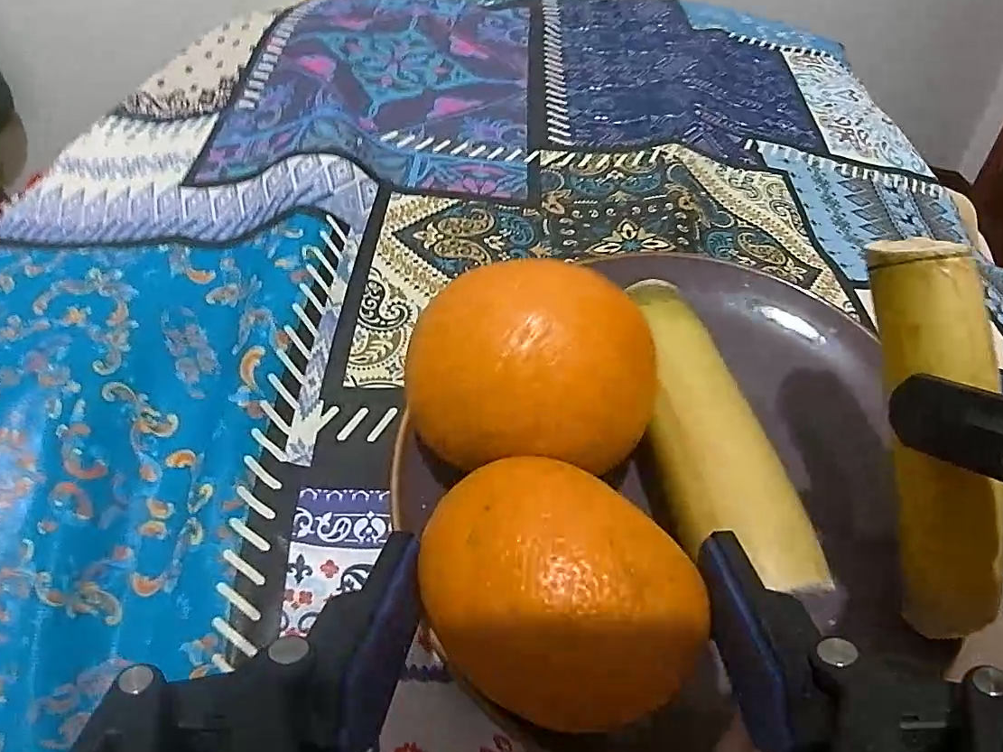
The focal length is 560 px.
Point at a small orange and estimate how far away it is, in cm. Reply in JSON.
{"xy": [526, 357], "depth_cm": 12.3}
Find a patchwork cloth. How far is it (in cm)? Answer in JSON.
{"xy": [125, 447], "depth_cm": 14.4}
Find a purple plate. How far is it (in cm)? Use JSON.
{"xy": [802, 361], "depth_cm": 20.3}
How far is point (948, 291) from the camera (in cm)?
11.1
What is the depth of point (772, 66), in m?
0.380
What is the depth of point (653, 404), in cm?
14.6
